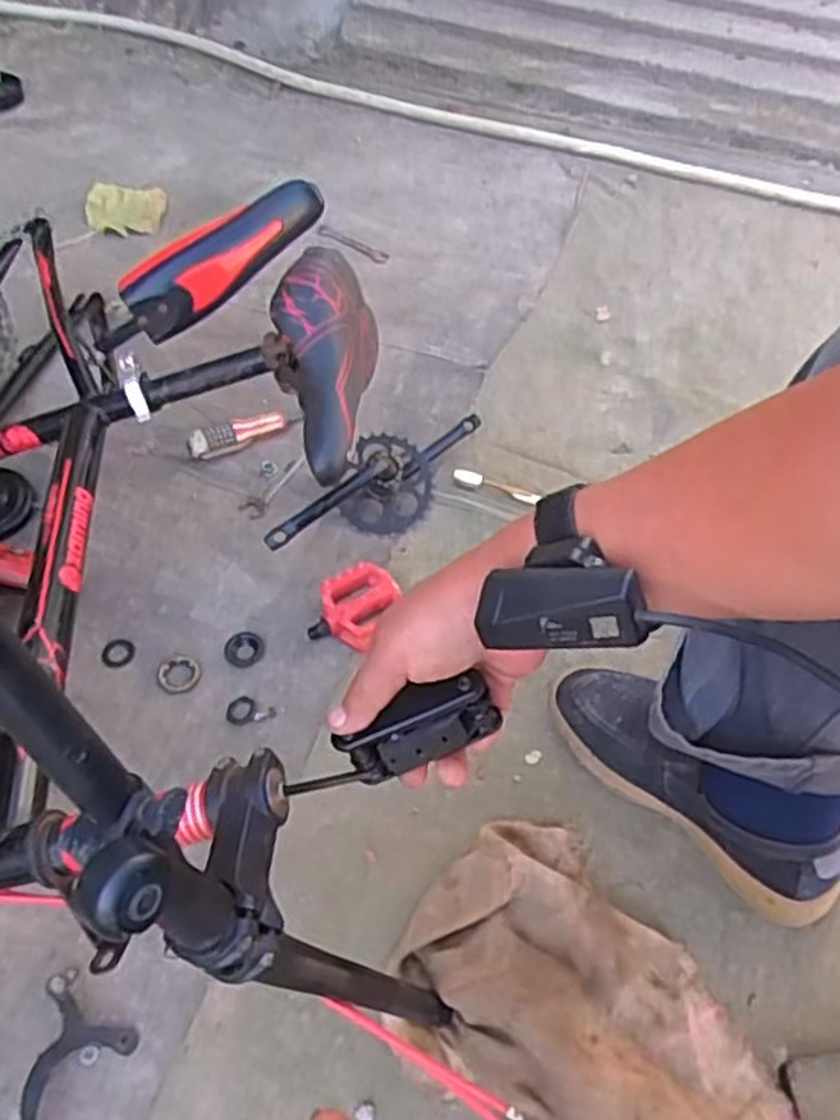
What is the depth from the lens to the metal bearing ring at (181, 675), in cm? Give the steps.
Edges: (155, 675), (201, 675)
Physical size across the line of sight ≈ 4.2 cm
Size in pixels = 201 - 155 = 46 px
Focal length ≈ 870 px
Distance = focal length * physical size / size in pixels = 870 * 4.2 / 46 = 79.4 cm
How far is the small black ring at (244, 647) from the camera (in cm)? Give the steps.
Edges: (223, 649), (265, 649)
Physical size across the line of sight ≈ 3.9 cm
Size in pixels = 265 - 223 = 42 px
Distance = focal length * physical size / size in pixels = 870 * 3.9 / 42 = 80.8 cm
